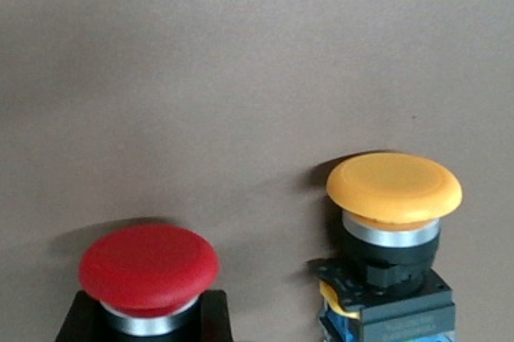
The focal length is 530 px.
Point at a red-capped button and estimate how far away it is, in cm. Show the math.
Position in the image: (146, 271)
Endpoints: (79, 270), (218, 270)
Apparent size = 218 - 79 = 139 px
Real size: about 3.8 cm
Distance from the camera = focal length * real size / apparent size = 530 * 3.8 / 139 = 14.5 cm
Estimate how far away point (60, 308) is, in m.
0.172
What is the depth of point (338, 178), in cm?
16.6
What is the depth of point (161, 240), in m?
0.154
